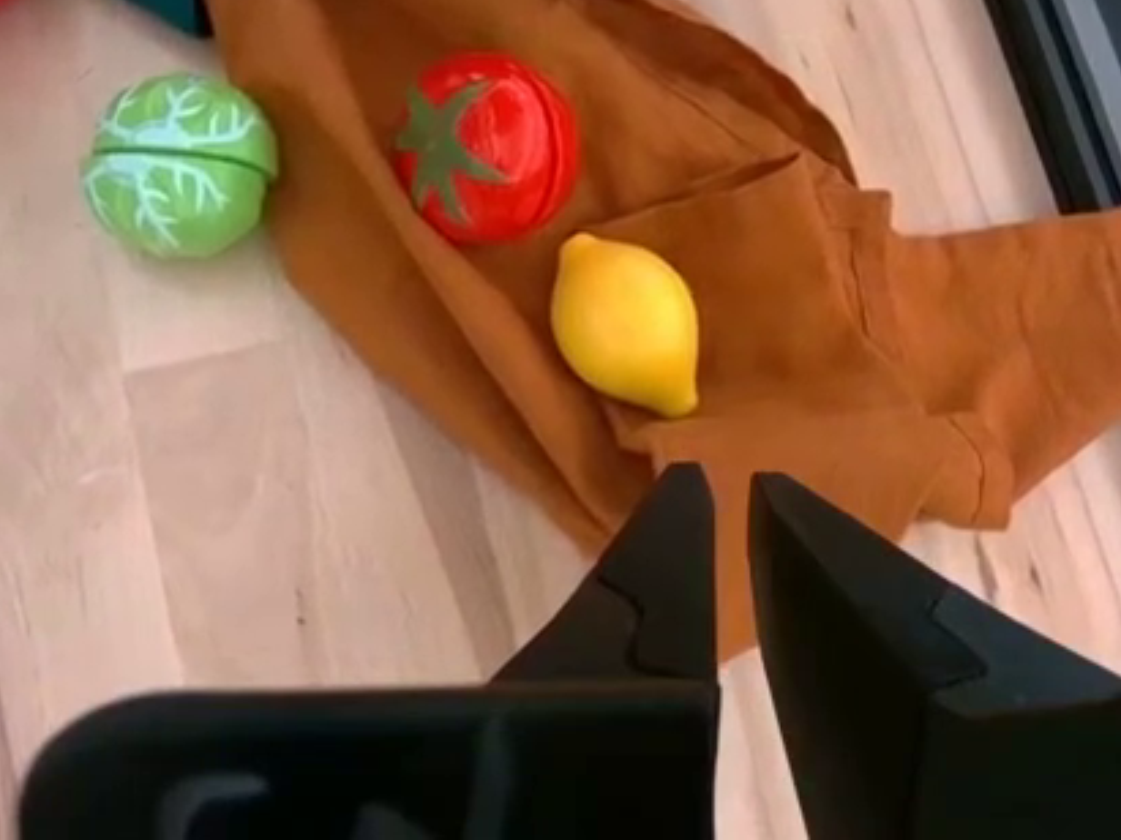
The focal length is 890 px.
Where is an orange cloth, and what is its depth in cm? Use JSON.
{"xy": [923, 361], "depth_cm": 31.6}
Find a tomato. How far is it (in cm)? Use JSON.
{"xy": [486, 156], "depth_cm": 24.4}
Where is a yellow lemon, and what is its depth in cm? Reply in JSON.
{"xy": [620, 304], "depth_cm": 25.8}
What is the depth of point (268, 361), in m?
0.273
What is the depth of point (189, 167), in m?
0.238
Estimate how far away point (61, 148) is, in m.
0.270
